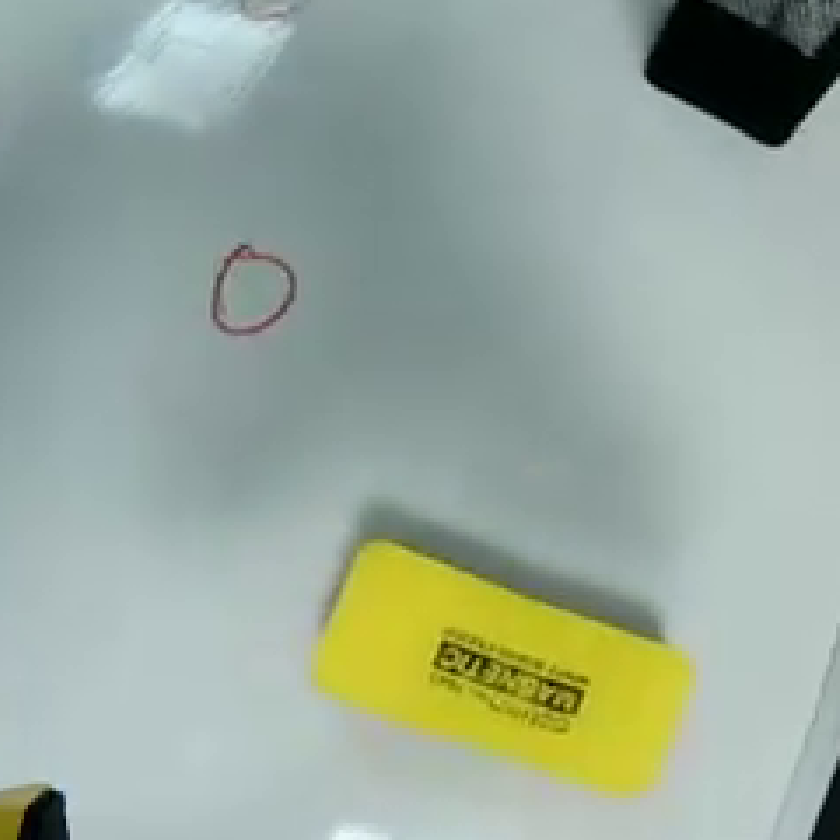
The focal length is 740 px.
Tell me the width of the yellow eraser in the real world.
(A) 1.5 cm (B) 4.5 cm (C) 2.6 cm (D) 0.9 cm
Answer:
(B) 4.5 cm
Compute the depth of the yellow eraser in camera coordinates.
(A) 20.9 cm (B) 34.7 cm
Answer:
(A) 20.9 cm
